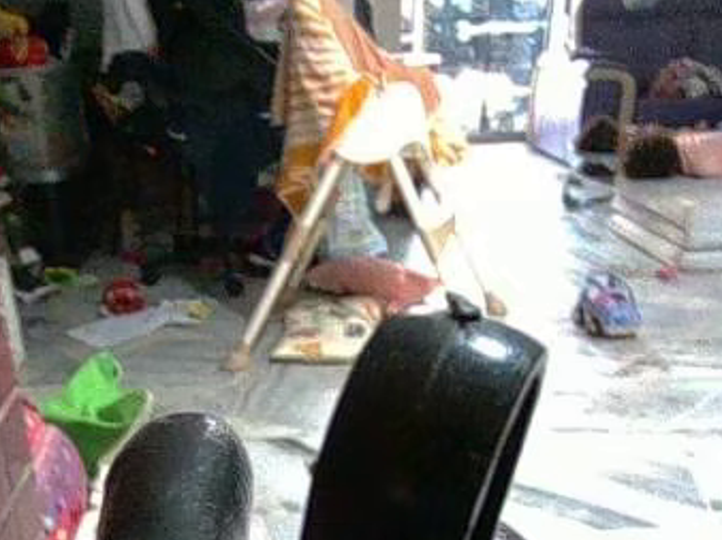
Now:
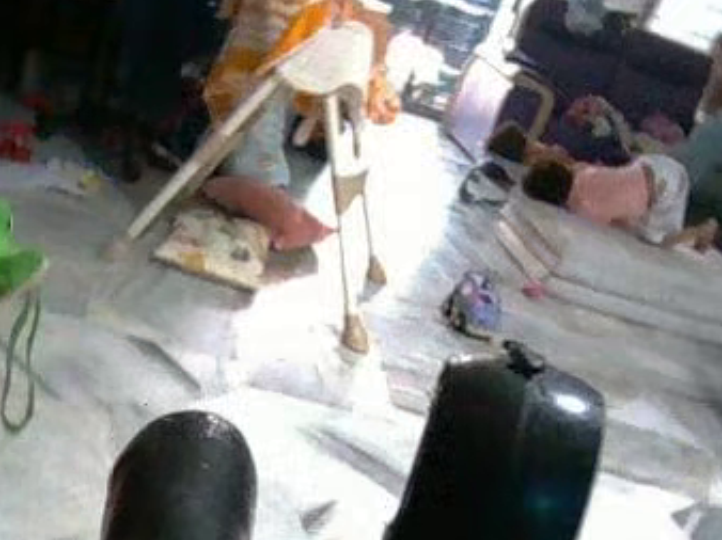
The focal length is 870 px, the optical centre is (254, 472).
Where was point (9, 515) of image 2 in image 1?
out of view
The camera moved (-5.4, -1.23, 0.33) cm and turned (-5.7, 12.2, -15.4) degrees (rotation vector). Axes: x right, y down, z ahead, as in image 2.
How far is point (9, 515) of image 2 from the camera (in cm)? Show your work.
Same point in image 1: out of view, so can't triangulate
Depth ≈ 123.6 cm
